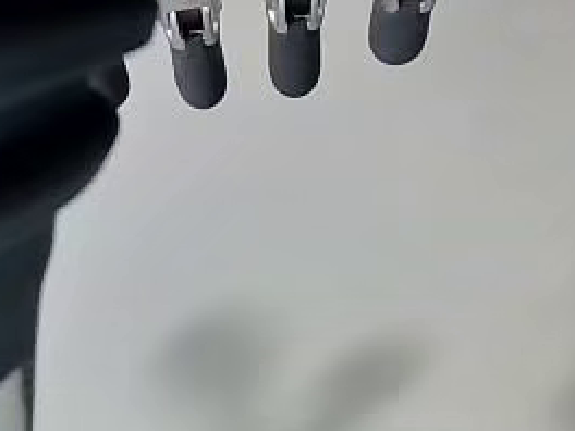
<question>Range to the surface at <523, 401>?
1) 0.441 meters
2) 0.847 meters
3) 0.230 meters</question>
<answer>1)</answer>
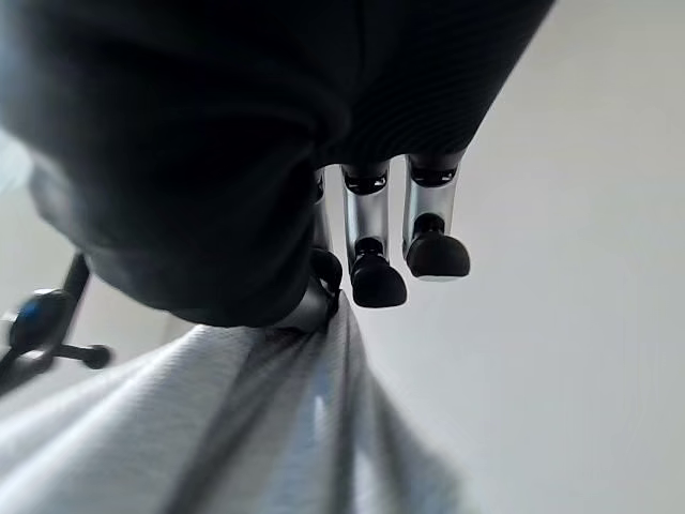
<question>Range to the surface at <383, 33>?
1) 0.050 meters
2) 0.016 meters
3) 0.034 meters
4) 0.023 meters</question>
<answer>1)</answer>
